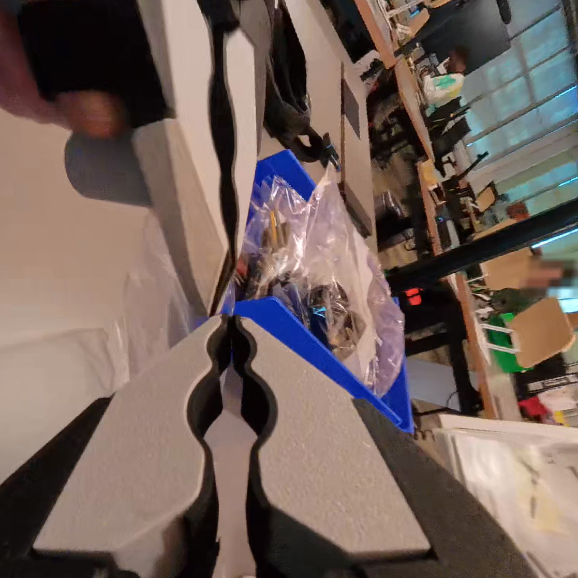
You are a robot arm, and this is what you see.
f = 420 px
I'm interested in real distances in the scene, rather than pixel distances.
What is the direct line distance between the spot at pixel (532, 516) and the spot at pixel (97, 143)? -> 0.353 m.
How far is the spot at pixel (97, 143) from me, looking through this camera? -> 0.147 m.
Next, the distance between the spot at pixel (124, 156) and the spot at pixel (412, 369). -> 2.937 m.
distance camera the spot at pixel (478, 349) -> 1.978 m.
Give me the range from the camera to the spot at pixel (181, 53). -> 0.130 m.
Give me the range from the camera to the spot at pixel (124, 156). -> 0.144 m.
